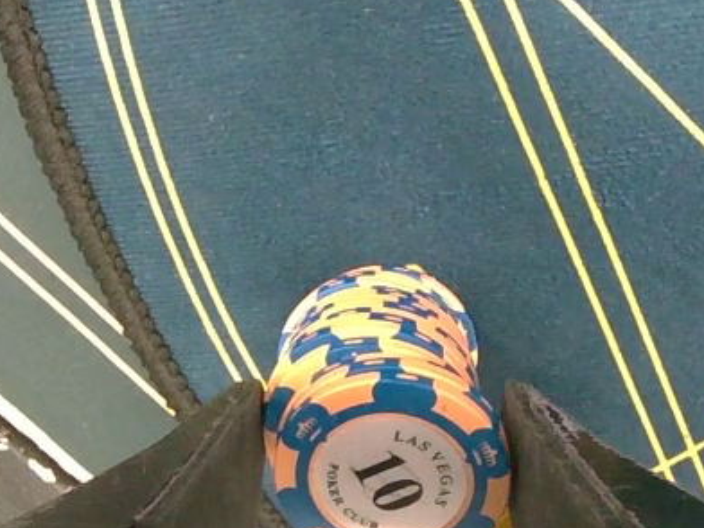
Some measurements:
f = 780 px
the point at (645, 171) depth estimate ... 0.151 meters
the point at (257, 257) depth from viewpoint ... 0.170 meters
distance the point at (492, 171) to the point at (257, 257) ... 0.053 meters
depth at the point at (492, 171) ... 0.155 meters
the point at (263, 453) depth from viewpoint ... 0.136 meters
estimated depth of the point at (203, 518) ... 0.099 meters
